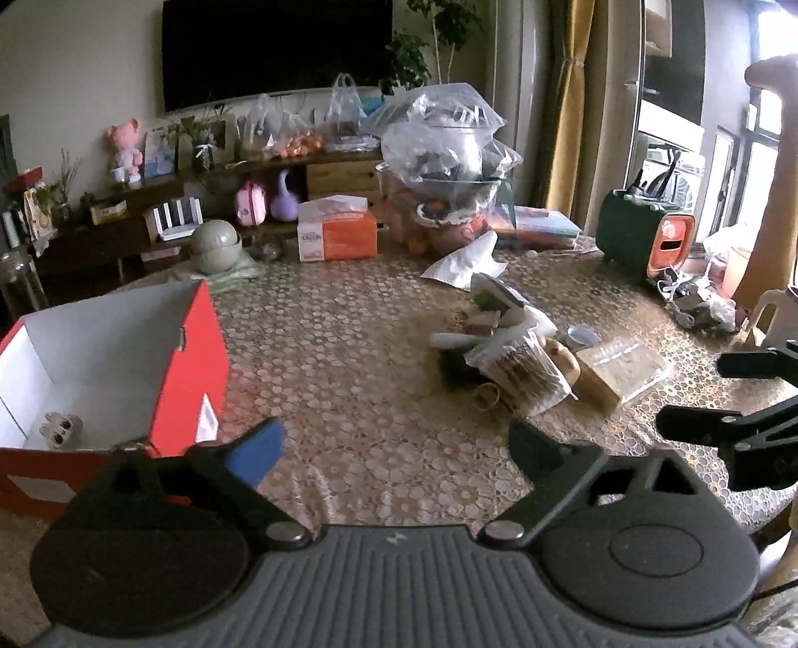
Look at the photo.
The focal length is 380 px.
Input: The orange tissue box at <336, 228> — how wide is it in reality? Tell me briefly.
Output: About 13 centimeters, judging by the image.
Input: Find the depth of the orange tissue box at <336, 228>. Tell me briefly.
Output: It's roughly 58 centimeters from the lens.
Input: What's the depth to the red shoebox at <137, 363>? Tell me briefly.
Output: Roughly 36 centimeters from the viewpoint.
